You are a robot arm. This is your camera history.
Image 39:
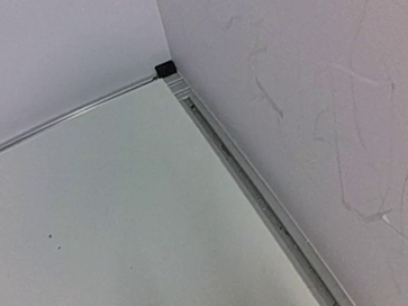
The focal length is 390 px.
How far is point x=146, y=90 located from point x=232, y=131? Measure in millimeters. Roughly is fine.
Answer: 177mm
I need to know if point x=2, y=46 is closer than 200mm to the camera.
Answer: No
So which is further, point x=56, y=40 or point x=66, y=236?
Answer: Point x=56, y=40
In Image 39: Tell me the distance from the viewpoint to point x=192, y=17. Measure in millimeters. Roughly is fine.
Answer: 429mm
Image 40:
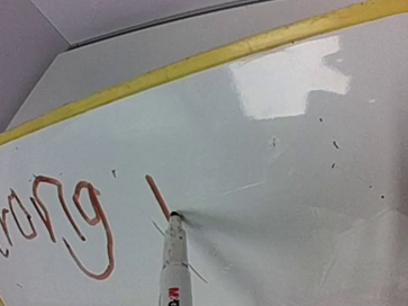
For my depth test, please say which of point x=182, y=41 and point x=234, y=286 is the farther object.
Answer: Point x=182, y=41
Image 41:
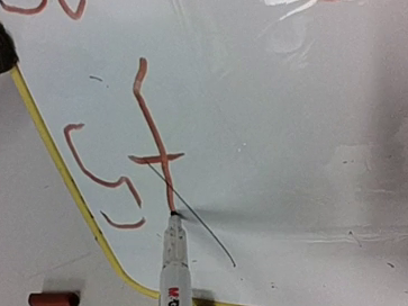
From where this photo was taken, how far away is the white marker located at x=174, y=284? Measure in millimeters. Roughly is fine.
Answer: 110mm
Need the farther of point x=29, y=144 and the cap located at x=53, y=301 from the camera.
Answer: Point x=29, y=144
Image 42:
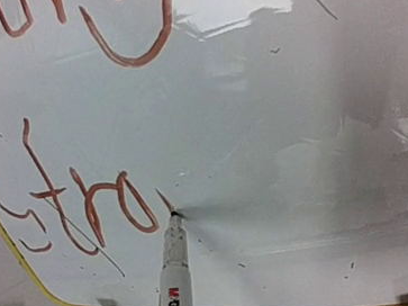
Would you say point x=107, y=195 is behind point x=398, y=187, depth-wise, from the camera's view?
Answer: Yes
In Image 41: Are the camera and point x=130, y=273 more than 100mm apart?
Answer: Yes
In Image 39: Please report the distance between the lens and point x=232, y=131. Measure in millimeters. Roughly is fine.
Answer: 442mm
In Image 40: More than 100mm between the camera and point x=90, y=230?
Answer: Yes
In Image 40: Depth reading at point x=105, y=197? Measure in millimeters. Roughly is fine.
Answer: 163mm
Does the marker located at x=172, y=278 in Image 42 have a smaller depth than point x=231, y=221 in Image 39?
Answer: Yes
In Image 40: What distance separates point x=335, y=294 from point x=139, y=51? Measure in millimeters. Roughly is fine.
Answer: 546mm
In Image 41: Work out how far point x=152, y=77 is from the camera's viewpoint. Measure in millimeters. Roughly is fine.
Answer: 119mm
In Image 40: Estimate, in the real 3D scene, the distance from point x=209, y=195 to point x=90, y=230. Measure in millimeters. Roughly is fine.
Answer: 69mm
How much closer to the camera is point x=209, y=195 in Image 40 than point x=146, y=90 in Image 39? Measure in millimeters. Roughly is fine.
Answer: 415mm
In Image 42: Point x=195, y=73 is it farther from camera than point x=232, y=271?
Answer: No
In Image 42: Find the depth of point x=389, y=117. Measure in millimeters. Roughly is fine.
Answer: 107mm
